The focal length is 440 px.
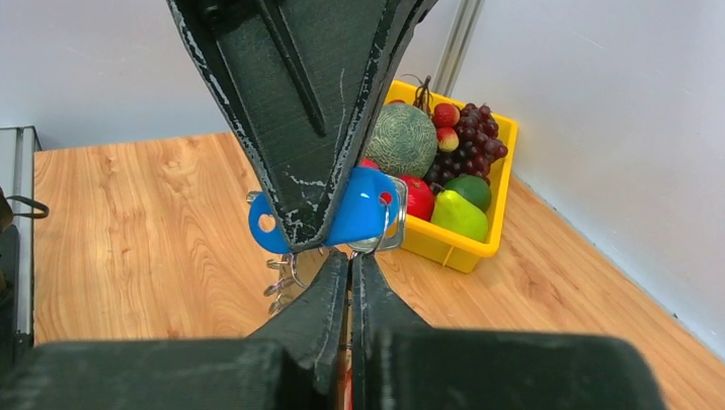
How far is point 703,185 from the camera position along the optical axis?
55.5cm

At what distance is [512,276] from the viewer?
579 mm

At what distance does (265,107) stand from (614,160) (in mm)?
655

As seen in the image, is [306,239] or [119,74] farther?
[119,74]

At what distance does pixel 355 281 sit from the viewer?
0.12 metres

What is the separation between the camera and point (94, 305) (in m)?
0.42

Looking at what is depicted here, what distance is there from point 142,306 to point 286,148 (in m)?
0.39

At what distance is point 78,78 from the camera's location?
1.949 feet

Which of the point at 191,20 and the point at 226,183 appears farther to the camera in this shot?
the point at 226,183

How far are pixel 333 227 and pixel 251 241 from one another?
0.42 metres

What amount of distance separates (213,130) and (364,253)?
67.2 centimetres

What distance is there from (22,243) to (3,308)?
0.09 metres

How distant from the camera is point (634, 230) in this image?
2.088ft

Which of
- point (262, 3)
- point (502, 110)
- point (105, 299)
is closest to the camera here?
point (262, 3)

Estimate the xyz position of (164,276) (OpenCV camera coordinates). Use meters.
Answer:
(-0.217, 0.079, 0.467)

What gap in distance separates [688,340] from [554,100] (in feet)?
1.28

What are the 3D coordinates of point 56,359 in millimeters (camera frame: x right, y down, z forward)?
(-24, 12, 32)

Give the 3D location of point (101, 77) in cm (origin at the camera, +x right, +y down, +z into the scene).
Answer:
(-37.2, -18.2, 60.7)

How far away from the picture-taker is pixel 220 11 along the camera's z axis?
120 millimetres

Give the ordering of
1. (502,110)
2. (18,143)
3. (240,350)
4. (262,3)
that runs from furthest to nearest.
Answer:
(502,110) > (18,143) > (262,3) > (240,350)

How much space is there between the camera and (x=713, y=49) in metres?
0.53

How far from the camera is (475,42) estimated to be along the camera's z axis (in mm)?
838

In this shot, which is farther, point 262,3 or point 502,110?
point 502,110
